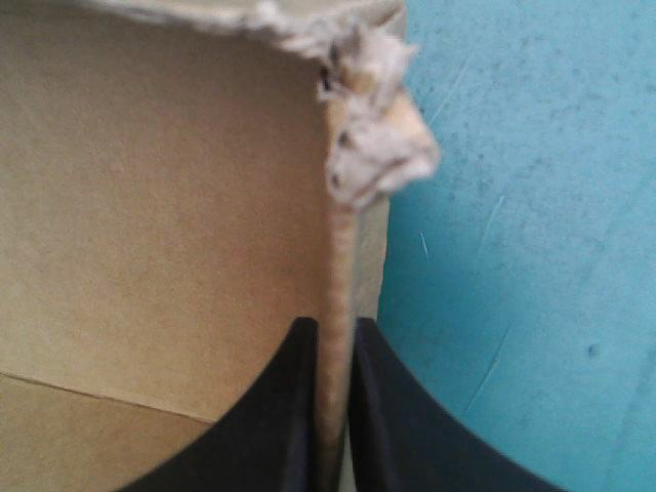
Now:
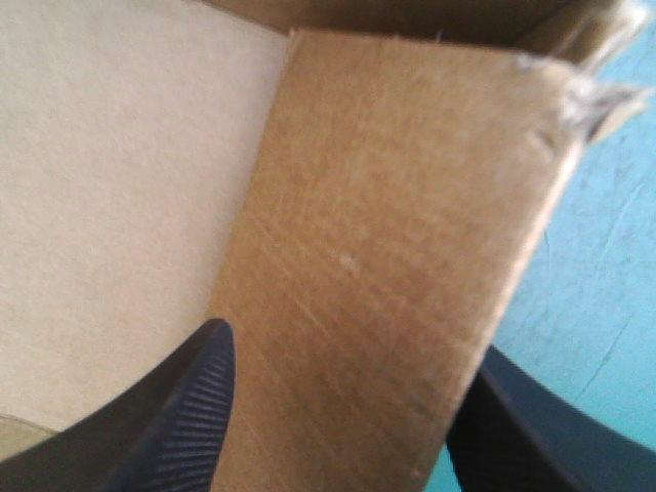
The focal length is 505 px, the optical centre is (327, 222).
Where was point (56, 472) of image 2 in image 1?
on the gripper
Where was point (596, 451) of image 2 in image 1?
on the gripper
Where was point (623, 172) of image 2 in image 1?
[482, 183]
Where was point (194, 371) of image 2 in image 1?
on the gripper
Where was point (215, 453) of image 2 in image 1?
on the gripper
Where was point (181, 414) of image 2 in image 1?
on the gripper
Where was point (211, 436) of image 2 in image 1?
on the gripper
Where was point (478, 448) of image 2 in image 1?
on the gripper
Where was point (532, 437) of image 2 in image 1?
on the gripper
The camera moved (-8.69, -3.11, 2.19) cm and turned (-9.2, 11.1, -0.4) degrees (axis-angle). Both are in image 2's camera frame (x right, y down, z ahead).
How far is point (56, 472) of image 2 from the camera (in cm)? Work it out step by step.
In image 1: it moves with the camera, so can't triangulate
Depth by eye ≈ 6.2 cm
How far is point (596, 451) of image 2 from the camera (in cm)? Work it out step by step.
In image 1: it moves with the camera, so can't triangulate
Depth by eye ≈ 6.9 cm
